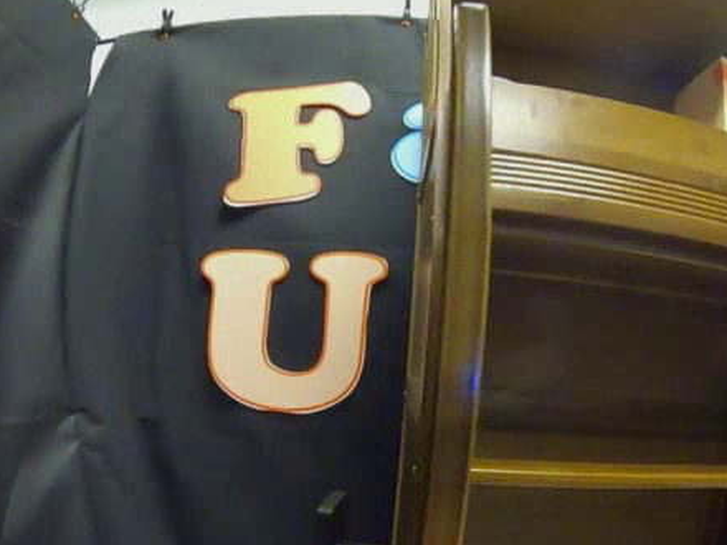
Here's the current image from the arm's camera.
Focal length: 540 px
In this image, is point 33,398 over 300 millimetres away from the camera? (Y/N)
Y

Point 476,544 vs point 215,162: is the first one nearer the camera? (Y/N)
Y

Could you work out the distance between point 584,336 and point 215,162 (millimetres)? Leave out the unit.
745

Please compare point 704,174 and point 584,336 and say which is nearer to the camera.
point 704,174

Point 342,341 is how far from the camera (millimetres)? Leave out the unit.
876

